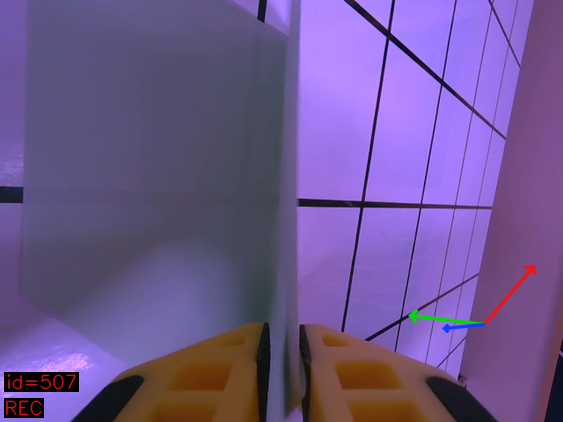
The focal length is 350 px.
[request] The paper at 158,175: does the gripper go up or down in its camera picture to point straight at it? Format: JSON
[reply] {"value": "up"}
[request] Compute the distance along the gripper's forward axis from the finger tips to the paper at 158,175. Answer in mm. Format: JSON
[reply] {"value_mm": 36}
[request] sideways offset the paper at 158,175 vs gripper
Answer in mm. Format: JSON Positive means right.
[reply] {"right_mm": -40}
